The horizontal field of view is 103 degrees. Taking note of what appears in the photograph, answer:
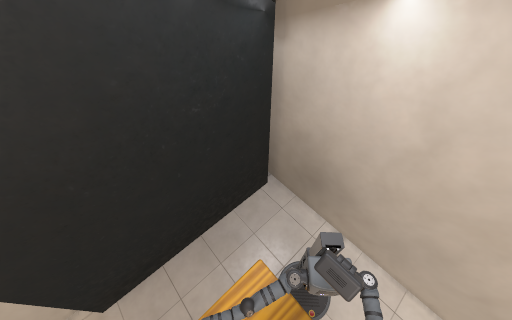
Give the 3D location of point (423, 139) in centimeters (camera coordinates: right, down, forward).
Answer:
(91.1, -11.1, 111.3)

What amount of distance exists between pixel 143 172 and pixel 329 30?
4.500ft

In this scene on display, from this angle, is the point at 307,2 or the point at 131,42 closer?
the point at 131,42

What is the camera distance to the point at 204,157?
4.976 ft

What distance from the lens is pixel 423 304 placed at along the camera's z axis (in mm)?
1821

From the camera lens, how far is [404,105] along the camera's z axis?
109.5 cm

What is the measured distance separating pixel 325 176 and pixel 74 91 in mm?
1807

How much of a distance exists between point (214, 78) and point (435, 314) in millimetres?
2618

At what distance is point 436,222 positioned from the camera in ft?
4.315

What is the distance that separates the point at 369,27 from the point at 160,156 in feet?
4.375

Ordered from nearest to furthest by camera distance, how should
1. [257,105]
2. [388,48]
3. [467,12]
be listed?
[467,12]
[388,48]
[257,105]

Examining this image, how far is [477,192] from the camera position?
1054mm

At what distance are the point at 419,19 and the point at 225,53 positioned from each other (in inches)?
35.76

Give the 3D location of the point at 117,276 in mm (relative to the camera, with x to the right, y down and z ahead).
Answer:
(-1099, 925, 1625)

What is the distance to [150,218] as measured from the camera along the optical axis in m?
1.498

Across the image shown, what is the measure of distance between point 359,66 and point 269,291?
1305 mm

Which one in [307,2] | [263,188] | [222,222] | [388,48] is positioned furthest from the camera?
[263,188]

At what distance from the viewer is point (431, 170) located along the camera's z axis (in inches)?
45.98

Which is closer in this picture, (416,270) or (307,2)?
(307,2)

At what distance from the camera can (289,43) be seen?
143.4 centimetres

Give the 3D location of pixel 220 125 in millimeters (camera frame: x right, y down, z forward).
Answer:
(-249, -242, 1438)

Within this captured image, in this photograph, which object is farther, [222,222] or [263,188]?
[263,188]

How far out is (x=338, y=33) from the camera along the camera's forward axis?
3.784 ft
